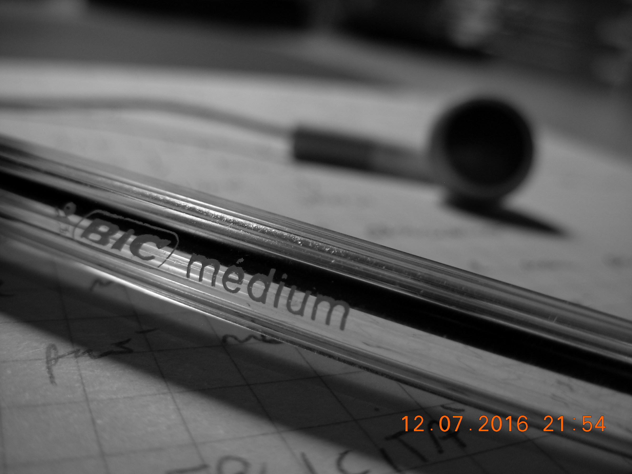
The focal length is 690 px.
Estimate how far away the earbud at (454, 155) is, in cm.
10.8
